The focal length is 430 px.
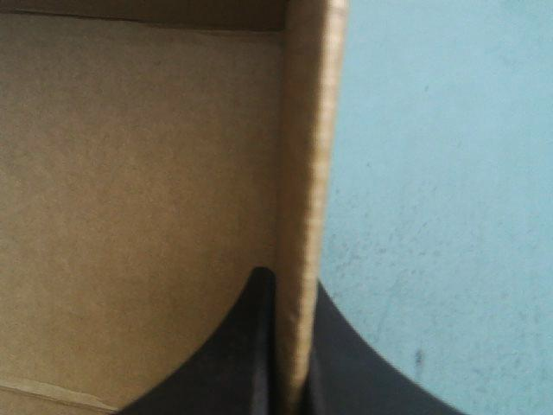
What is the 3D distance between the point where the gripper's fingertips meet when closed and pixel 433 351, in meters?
0.224

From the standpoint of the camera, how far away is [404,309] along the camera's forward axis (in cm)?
30.9

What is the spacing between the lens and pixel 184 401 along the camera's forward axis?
62mm

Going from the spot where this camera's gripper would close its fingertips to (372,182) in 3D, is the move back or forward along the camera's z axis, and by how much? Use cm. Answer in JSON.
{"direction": "forward", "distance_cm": 21.7}

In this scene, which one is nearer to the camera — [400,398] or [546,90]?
[400,398]

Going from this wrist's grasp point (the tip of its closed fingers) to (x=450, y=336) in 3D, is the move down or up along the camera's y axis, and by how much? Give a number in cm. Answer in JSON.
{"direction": "down", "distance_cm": 7.3}

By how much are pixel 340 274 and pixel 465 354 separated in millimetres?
101

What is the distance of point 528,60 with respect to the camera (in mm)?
383

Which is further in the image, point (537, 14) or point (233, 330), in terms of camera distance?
point (537, 14)

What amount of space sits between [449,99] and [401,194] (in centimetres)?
9.9

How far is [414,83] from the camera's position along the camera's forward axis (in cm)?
37.0

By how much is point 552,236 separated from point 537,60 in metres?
0.161

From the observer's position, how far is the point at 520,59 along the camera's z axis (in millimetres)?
383

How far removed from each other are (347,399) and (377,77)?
1.123 ft

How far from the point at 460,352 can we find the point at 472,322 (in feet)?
0.073

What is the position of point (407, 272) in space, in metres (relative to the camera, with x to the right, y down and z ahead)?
(0.097, 0.063, 0.317)

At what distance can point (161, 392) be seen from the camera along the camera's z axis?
0.213ft

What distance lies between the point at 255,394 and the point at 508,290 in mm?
309

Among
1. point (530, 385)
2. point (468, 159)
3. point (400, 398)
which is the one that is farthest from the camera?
point (468, 159)

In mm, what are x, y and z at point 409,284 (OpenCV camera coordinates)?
(98, 71, 314)

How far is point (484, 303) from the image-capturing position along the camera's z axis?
1.024 feet

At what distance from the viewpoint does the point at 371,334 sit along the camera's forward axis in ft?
0.993

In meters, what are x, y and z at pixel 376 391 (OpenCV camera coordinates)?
(0.015, 0.031, 0.065)

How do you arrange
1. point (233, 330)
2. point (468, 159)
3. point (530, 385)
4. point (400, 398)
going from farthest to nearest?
point (468, 159), point (530, 385), point (233, 330), point (400, 398)

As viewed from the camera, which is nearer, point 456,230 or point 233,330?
point 233,330

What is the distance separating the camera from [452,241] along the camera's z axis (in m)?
0.326

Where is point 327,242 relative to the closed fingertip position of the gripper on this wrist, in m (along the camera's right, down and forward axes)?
(0.037, 0.010, 0.200)
